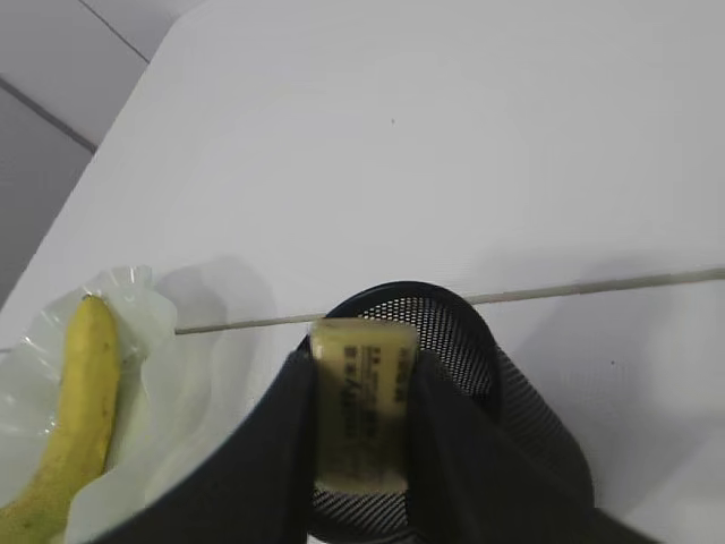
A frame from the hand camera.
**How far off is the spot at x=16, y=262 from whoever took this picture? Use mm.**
1201 millimetres.

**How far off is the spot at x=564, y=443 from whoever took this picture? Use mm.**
205 millimetres.

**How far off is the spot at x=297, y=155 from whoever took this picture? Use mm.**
489 millimetres.

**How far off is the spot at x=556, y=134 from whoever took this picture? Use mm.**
334 millimetres.

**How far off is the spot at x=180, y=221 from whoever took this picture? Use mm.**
542 millimetres.

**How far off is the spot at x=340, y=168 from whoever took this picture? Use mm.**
442 millimetres.

